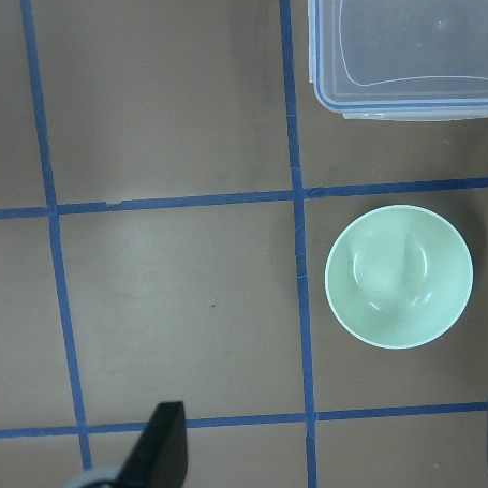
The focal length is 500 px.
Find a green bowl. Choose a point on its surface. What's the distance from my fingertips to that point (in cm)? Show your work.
Where the fingertips would meet: pixel (334, 413), depth ≈ 16.0 cm
Green bowl: pixel (398, 265), depth ≈ 50.3 cm
Ahead = object depth − fingertip depth = 50.3 − 16.0 = 34.3 cm
Right of the fingertips ≈ 8.8 cm
Down from the fingertips ≈ -2.1 cm
Total distance = √(ahead² + right² + down²) = √(34.3² + 8.8² + (-2.1)²) = 35.5 cm
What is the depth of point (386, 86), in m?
0.411
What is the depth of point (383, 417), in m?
0.536
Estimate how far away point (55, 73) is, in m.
0.477
